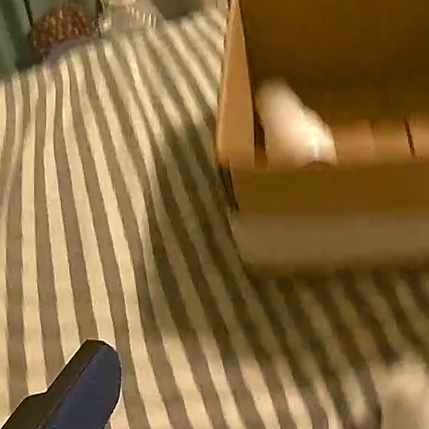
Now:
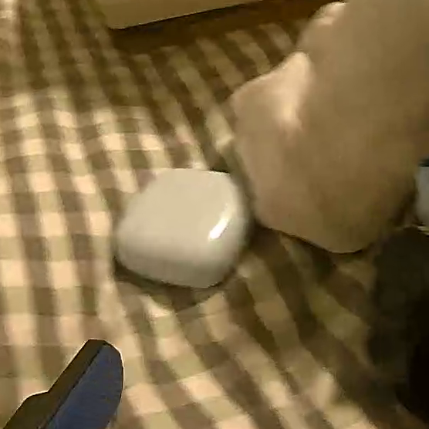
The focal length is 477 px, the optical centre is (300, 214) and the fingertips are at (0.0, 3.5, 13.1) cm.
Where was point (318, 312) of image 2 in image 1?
out of view
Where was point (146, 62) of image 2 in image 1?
[278, 299]
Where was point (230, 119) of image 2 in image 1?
[368, 398]
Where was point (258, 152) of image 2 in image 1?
out of view
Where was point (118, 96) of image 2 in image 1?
[260, 345]
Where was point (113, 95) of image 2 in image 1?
[255, 344]
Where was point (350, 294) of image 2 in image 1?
out of view
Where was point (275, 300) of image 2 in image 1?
out of view
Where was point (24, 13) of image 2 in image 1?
[155, 227]
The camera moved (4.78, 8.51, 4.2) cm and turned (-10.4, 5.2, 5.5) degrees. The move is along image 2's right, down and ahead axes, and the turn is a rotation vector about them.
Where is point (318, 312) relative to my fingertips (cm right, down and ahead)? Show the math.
In image 1: out of view, so can't triangulate
Depth by eye ≈ 14.7 cm
Right of the camera = (x - centre x) · depth / focal length = (318 - 300) · 14.7 / 477 = 0.6 cm
Down from the camera = (y - centre y) · depth / focal length = (312 - 214) · 14.7 / 477 = 3.0 cm
From the fingertips = (right, down, depth) - fingertips = (0.6, 3.0, 14.7) - (0.0, 3.5, 13.1) = (0.6, -0.5, 1.6) cm
Between the fingers? no
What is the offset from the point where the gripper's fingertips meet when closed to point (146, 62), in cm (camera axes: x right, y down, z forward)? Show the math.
In image 1: (278, 299)
Lens distortion: too large to triangulate
Depth by eye ≈ 23.3 cm
Right of the camera ≈ -8.2 cm
Down from the camera ≈ -8.0 cm
From the fingertips = (right, down, depth) - fingertips = (-8.2, -8.0, 23.3) - (0.0, 3.5, 13.1) = (-8.2, -11.5, 10.2) cm
Between the fingers? no
